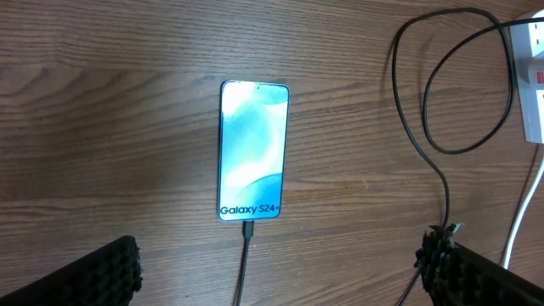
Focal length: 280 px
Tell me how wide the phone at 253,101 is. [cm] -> Somewhere near 7.4 centimetres.
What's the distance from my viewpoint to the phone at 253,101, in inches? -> The camera is 11.8 inches from the phone at 253,101.
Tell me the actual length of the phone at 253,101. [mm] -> Somewhere around 157 millimetres.
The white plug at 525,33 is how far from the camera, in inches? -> I'd estimate 15.2 inches.
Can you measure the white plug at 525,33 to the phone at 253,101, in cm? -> I get 40.3 centimetres.
